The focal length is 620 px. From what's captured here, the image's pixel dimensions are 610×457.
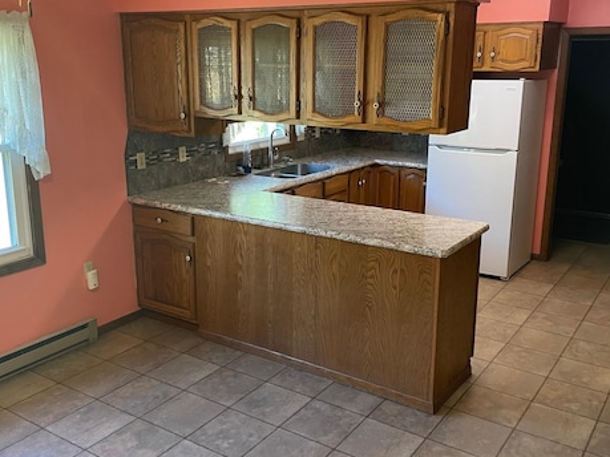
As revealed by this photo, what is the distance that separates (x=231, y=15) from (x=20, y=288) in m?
1.93

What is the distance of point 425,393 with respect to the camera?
309 centimetres

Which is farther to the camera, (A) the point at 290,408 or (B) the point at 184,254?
(B) the point at 184,254

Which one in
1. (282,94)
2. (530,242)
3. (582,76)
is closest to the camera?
(282,94)

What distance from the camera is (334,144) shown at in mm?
5719

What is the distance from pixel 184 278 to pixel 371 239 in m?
1.40

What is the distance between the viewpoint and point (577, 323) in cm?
417

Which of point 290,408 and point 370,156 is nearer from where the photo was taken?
point 290,408

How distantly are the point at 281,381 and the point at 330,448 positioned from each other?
25.2 inches

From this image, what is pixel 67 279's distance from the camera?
3670 millimetres

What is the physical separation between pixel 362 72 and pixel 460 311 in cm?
133

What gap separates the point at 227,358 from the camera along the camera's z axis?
12.0 ft

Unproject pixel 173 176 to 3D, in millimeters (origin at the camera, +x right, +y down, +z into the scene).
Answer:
(-896, -358, 4172)

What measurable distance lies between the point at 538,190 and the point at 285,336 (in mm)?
2931

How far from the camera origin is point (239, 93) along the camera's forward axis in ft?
11.6

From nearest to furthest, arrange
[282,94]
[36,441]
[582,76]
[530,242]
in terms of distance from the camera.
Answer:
[36,441]
[282,94]
[530,242]
[582,76]

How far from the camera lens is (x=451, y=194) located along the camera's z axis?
16.3 feet

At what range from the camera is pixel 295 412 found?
122 inches

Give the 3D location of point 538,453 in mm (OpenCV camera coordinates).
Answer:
(1045, 1006, 2801)

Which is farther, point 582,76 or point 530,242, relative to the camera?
point 582,76

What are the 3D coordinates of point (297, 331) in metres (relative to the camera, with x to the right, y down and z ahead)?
(-0.05, 0.57, 3.46)

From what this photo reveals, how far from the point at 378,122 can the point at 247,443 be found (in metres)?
1.67

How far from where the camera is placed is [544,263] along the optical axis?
5345 mm
